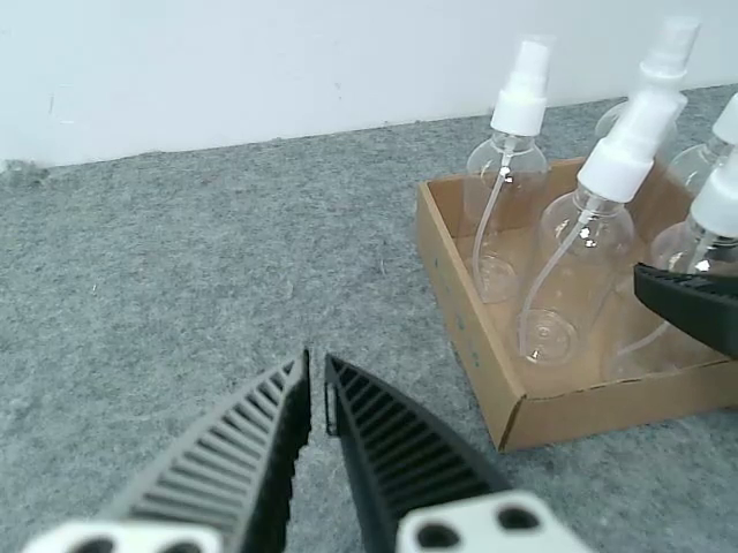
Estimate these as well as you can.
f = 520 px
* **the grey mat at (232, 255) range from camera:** 32.2 centimetres
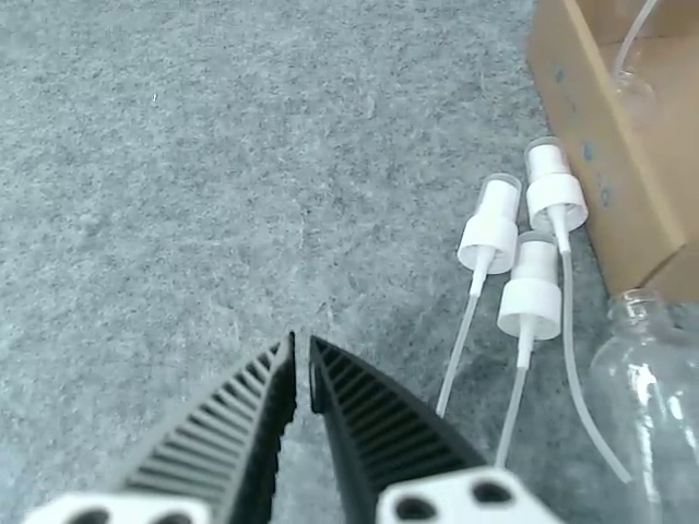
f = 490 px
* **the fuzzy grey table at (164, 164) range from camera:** 23.4 centimetres
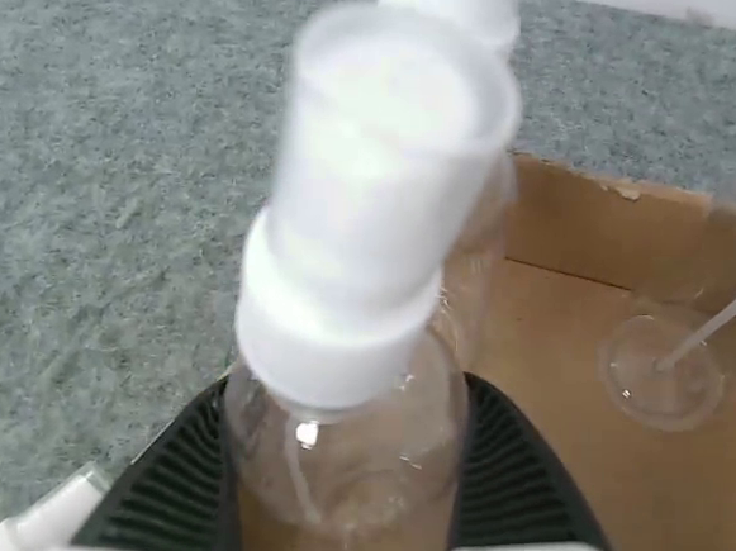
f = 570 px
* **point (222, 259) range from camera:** 22.2 centimetres
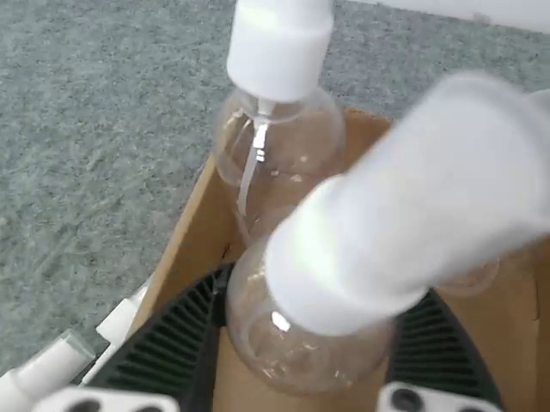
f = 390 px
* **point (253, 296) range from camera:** 10.2 centimetres
